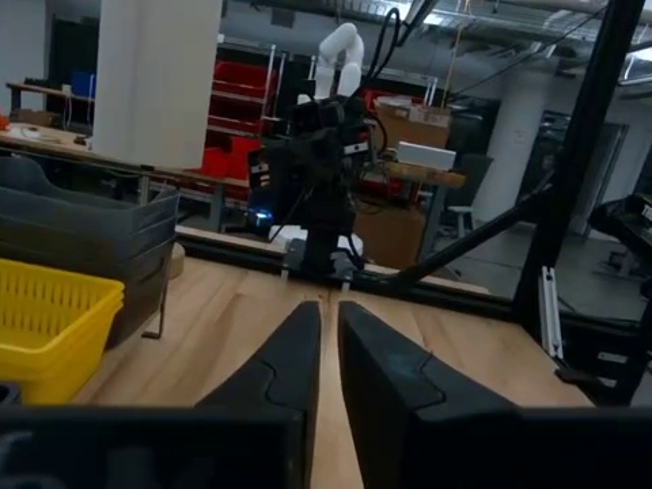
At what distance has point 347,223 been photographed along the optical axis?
2.476 ft

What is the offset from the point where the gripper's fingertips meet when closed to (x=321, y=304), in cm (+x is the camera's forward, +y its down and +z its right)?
(58.8, 7.6, -1.1)

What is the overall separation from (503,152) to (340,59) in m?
3.113

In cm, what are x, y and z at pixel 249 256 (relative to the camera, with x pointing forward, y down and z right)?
(83.1, 2.2, -14.7)

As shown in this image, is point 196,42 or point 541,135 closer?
point 196,42

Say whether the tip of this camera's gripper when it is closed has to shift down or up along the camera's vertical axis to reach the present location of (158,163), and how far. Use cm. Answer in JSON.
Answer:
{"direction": "up", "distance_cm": 13.8}

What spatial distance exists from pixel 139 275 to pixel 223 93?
3953mm

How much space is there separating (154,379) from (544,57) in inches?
209.86

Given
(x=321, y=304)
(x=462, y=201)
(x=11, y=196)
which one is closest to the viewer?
(x=11, y=196)

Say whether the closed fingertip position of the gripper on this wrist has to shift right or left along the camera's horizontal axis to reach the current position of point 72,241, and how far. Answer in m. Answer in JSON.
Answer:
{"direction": "left", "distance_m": 0.210}

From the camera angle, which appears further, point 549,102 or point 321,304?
point 549,102

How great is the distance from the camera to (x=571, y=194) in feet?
2.386

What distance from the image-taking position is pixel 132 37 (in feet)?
1.842

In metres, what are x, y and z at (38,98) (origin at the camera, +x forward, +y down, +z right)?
(4.286, -1.498, -2.945)

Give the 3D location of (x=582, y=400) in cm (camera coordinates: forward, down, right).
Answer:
(56.8, 19.5, 31.9)

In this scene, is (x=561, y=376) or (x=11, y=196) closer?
(x=11, y=196)

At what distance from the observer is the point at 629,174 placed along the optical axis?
16.420ft

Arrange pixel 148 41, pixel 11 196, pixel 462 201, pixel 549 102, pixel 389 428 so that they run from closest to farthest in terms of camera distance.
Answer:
pixel 389 428 → pixel 11 196 → pixel 148 41 → pixel 462 201 → pixel 549 102

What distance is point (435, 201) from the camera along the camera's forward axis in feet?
8.011

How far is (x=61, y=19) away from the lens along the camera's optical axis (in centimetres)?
442.3

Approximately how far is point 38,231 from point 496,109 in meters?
5.040

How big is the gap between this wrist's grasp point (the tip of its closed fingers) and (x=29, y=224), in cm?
34.0

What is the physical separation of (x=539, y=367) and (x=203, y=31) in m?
0.673

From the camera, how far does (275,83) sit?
13.273ft

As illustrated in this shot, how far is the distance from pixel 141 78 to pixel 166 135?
82 millimetres

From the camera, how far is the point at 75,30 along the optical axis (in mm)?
4459

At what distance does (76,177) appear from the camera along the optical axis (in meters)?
3.803
